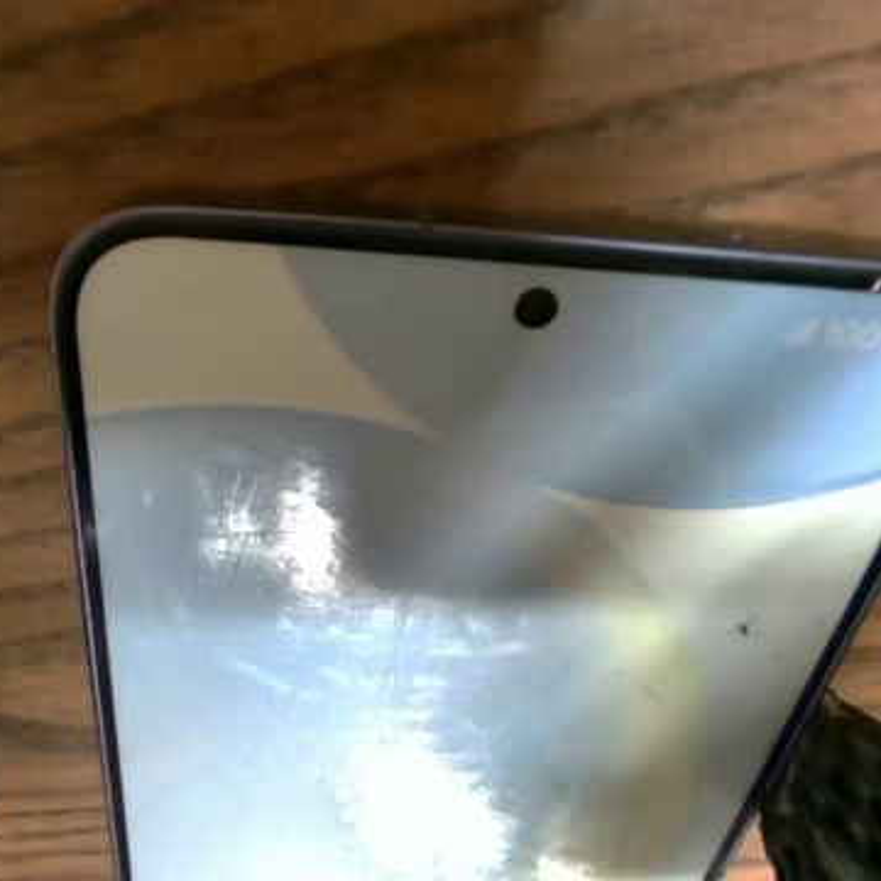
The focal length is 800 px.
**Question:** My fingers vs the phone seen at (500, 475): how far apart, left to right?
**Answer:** right by 16 millimetres

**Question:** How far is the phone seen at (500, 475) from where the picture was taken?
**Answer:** 76 millimetres

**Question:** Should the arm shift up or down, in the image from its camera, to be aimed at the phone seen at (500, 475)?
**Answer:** up

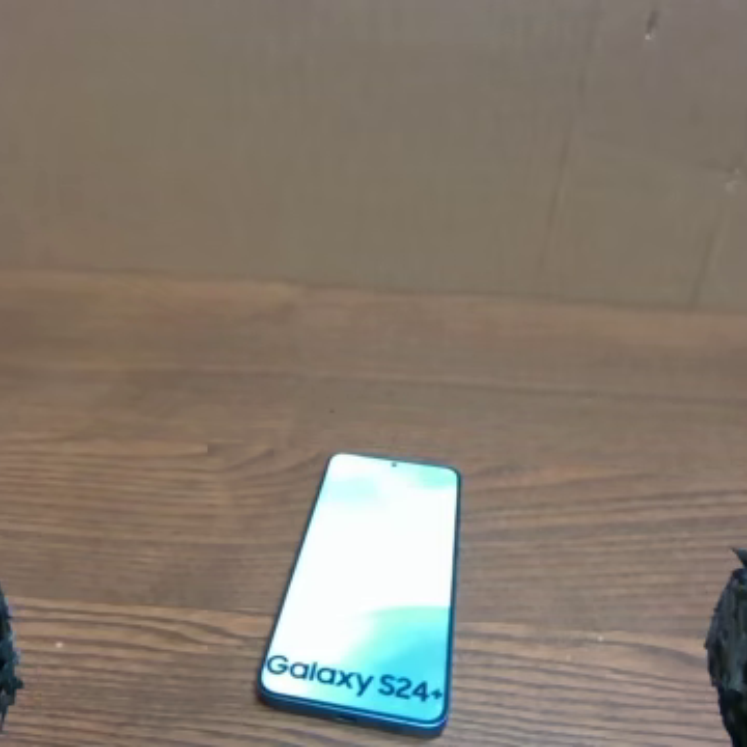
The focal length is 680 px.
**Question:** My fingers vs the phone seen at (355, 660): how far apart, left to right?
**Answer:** right by 6 millimetres

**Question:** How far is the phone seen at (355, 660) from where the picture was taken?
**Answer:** 271 millimetres

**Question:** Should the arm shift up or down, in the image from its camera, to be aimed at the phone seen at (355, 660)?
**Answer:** down

